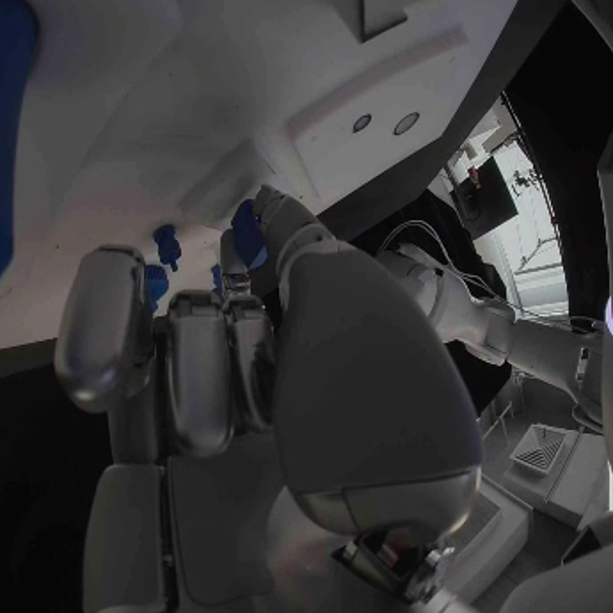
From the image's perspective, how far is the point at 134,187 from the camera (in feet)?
0.267

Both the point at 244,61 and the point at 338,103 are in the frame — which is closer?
the point at 244,61

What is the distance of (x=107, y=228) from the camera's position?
8.9cm

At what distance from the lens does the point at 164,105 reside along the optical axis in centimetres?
5.9

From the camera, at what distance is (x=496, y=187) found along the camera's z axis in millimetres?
1198

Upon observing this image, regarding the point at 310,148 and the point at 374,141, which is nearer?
the point at 310,148

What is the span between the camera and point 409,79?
0.102 metres

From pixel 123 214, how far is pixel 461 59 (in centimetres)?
20.3

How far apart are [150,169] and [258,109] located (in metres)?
0.050

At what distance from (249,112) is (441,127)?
0.703 ft

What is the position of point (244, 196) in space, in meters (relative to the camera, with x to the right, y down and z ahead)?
(-0.035, -0.051, 0.129)

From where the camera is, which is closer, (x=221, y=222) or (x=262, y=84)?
(x=262, y=84)

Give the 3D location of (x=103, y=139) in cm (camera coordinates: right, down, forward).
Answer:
(-6.5, -4.3, 5.3)

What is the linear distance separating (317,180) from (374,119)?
0.183ft

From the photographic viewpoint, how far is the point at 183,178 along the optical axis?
98 millimetres

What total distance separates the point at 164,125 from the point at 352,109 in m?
0.091

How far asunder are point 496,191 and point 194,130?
1782 millimetres

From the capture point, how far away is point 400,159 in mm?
228

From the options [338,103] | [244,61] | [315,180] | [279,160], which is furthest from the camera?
[315,180]

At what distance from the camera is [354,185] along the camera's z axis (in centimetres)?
23.1

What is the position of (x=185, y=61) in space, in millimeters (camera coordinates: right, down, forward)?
(-35, -57, 50)

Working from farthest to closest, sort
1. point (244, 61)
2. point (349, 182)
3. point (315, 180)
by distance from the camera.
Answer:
point (349, 182) > point (315, 180) > point (244, 61)

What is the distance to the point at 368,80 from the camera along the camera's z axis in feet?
0.315
